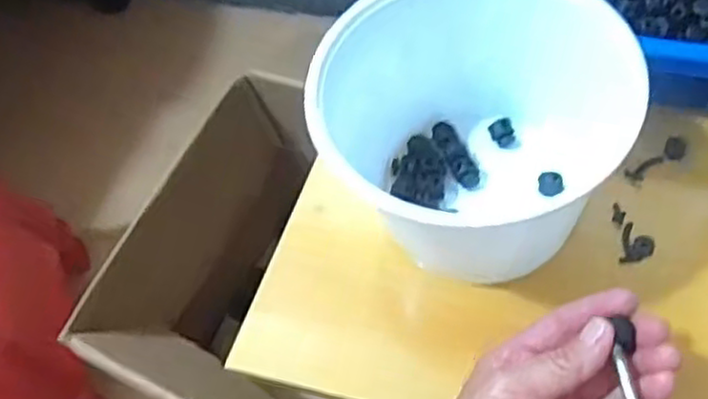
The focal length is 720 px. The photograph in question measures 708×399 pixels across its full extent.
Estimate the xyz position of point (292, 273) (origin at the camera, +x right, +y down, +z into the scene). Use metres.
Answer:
(-0.036, 0.047, 0.458)

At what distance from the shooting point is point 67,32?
1.390m

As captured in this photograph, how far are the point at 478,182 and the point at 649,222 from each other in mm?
109

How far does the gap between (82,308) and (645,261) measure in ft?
1.800

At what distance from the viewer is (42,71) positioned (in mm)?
1393

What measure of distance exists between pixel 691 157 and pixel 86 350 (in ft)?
1.768

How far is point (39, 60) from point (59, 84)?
5.2cm

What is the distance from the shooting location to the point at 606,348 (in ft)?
1.042

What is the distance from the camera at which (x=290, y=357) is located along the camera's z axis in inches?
17.41

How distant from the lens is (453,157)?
452mm

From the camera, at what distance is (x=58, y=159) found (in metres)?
1.442

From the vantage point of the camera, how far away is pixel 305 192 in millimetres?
475

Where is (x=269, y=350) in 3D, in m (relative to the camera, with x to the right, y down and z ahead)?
(-0.048, 0.091, 0.439)

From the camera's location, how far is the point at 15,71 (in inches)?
53.96

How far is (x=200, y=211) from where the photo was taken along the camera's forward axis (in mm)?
826

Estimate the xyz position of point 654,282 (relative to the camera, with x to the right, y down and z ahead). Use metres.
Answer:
(0.178, 0.049, 0.402)

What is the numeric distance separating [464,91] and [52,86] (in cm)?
113.7
